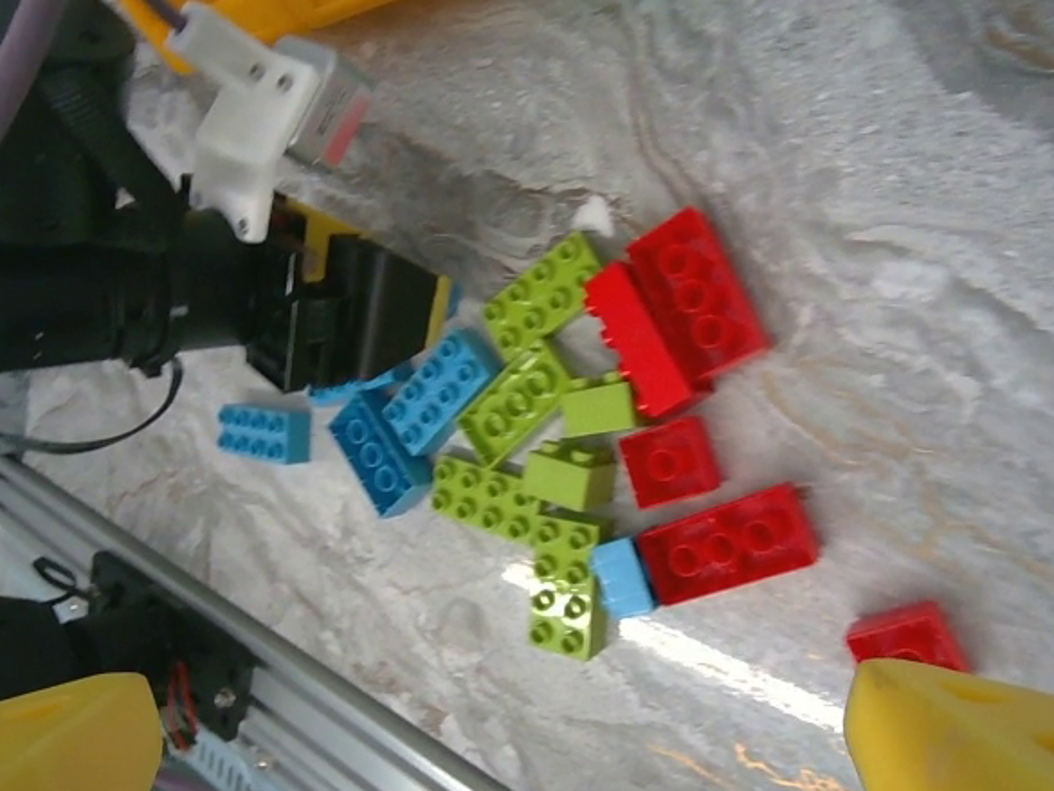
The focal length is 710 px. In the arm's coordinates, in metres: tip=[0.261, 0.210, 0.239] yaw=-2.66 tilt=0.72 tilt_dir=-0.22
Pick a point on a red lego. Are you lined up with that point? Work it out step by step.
Red lego: at (757, 536)
Spot straight below the gripper: (803, 520)
Gap right in the image ≈ -0.018 m
Gap up in the image ≈ -0.008 m
Image right, in the arm's axes = (cos(yaw), sin(yaw)) = (cos(-2.66), sin(-2.66)) = (-0.886, -0.463)
Image up, in the arm's axes = (-sin(yaw), cos(yaw)) = (0.463, -0.886)
Move = gap right × image right + gap up × image up = -0.018 × (-0.886, -0.463) + (-0.008) × (0.463, -0.886) = (0.012, 0.015) m
New position = tip + move = (0.261, 0.210) + (0.012, 0.015) = (0.273, 0.225) m
Distance to move = √(0.012² + 0.015²) = 0.019 m
Lined up (within 0.02 m)? 0.019 < 0.02, so yes
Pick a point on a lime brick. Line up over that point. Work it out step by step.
Lime brick: at (541, 301)
Spot straight below the gripper: (803, 520)
Gap right in the image ≈ -0.116 m
Gap up in the image ≈ 0.096 m
Image right, in the arm's axes = (cos(yaw), sin(yaw)) = (cos(-2.66), sin(-2.66)) = (-0.886, -0.463)
Image up, in the arm's axes = (-sin(yaw), cos(yaw)) = (0.463, -0.886)
Move = gap right × image right + gap up × image up = -0.116 × (-0.886, -0.463) + 0.096 × (0.463, -0.886) = (0.147, -0.031) m
New position = tip + move = (0.261, 0.210) + (0.147, -0.031) = (0.408, 0.179) m
Distance to move = √(0.147² + (-0.031)²) = 0.150 m
Lined up before the move (within 0.02 m)? 0.150 ≥ 0.02, so no
